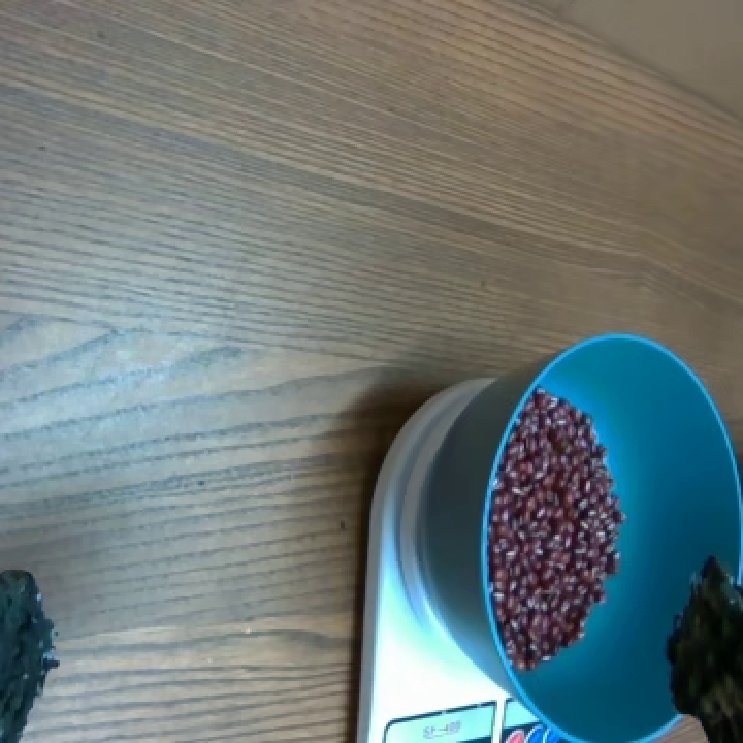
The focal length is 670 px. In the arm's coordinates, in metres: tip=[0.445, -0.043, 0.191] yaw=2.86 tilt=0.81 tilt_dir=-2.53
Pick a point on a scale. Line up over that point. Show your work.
Scale: pixel (430, 700)
Where the gripper would land: (90, 520)
Error right in the image: about 0.151 m
Error up in the image: about -0.086 m
Image right, in the arm's axes = (cos(yaw), sin(yaw)) = (cos(2.86), sin(2.86)) = (-0.961, 0.278)
Image up, in the arm's axes = (-sin(yaw), cos(yaw)) = (-0.278, -0.961)
Move = error right * image right + error up * image up = 0.151 * (-0.961, 0.278) + (-0.086) * (-0.278, -0.961) = (-0.121, 0.125) m
New position = tip + move = (0.445, -0.043) + (-0.121, 0.125) = (0.324, 0.082) m
Distance to move = sqrt((-0.121)^2 + 0.125^2) = 0.174 m
Already lined up (within 0.02 m)? 0.174 >= 0.02, so no
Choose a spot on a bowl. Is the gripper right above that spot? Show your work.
Bowl: pixel (595, 692)
Where the gripper would land: (90, 520)
Error right in the image: about 0.204 m
Error up in the image: about -0.078 m
Image right, in the arm's axes = (cos(yaw), sin(yaw)) = (cos(2.86), sin(2.86)) = (-0.961, 0.278)
Image up, in the arm's axes = (-sin(yaw), cos(yaw)) = (-0.278, -0.961)
Move = error right * image right + error up * image up = 0.204 * (-0.961, 0.278) + (-0.078) * (-0.278, -0.961) = (-0.174, 0.132) m
New position = tip + move = (0.445, -0.043) + (-0.174, 0.132) = (0.271, 0.089) m
Distance to move = sqrt((-0.174)^2 + 0.132^2) = 0.218 m
Lined up (within 0.02 m)? 0.218 >= 0.02, so no
